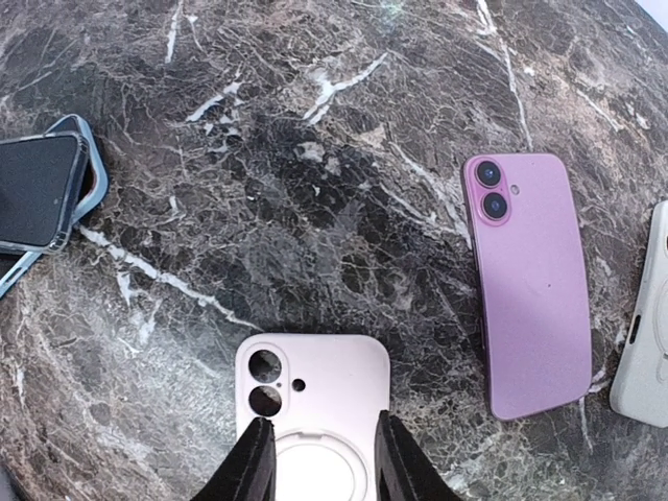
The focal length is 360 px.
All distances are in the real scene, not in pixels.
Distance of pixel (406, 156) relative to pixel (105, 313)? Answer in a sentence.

The segment joining pixel (105, 313) and pixel (406, 156) has a length of 0.195 meters.

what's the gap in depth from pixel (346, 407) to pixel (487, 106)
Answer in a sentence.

The front-to-back separation from pixel (346, 407) back to pixel (487, 106) is 0.031 meters.

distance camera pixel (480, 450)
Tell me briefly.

The z-distance from the camera to pixel (480, 450) is 0.164 meters.

